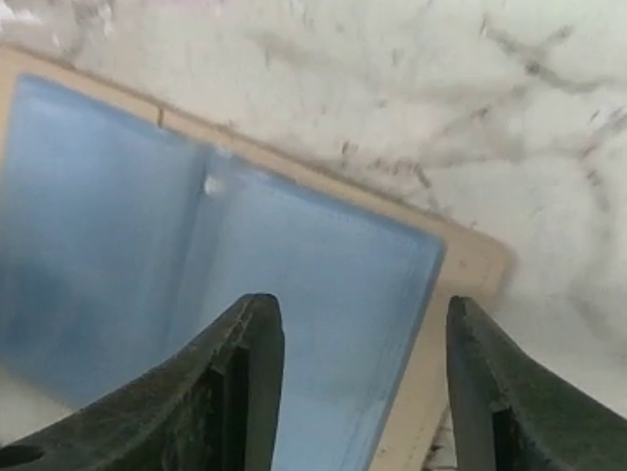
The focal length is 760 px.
[INFO] farther from lens, the spot at pixel x=424, y=171 or the spot at pixel x=169, y=405: the spot at pixel x=424, y=171
[INFO] Distance (the spot at pixel x=513, y=271, the spot at pixel x=190, y=148): 3.7 in
[INFO] the spot at pixel x=169, y=405 ↔ the spot at pixel x=242, y=86 distance: 5.0 in
[INFO] the spot at pixel x=424, y=171–the spot at pixel x=370, y=96 distance: 0.9 in
[INFO] lens-to-spot at pixel x=513, y=271 distance: 7.4 in
